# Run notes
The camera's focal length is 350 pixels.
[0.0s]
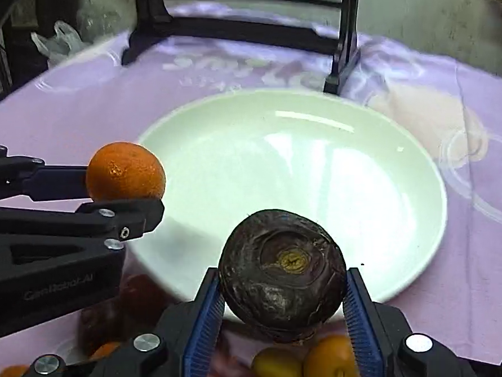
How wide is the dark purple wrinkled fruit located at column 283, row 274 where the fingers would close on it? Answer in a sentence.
To grasp the dark purple wrinkled fruit located at column 283, row 274, the gripper must open about 44 mm.
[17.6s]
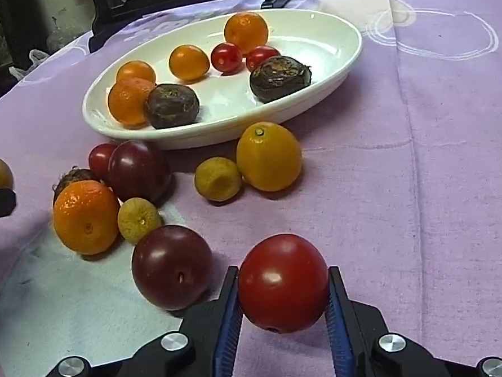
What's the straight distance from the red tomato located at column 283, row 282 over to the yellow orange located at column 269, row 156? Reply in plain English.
Straight-line distance, the red tomato located at column 283, row 282 to the yellow orange located at column 269, row 156: 93 mm.
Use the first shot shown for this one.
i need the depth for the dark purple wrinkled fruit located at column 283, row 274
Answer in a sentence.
The dark purple wrinkled fruit located at column 283, row 274 appears at a camera distance of 109 mm.
